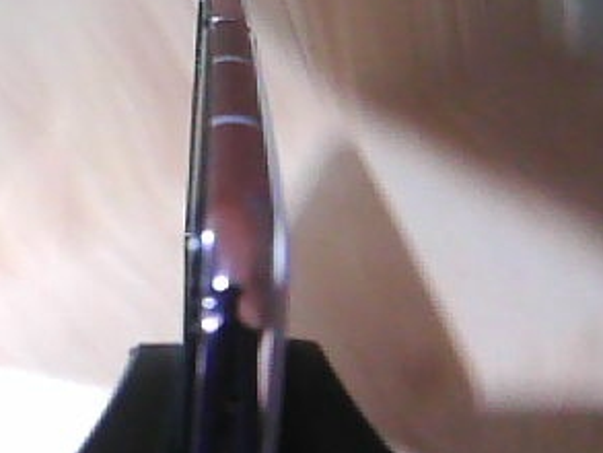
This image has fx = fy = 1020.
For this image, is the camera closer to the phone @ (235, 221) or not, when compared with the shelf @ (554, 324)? Yes.
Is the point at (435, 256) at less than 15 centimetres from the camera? No.
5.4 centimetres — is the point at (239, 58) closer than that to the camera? No.
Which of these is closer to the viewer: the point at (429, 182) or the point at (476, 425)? The point at (476, 425).
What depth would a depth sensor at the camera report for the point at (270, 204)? Roughly 9 centimetres.
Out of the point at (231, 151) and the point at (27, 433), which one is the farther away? The point at (27, 433).
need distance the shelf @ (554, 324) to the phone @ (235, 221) Roughly 21 centimetres.
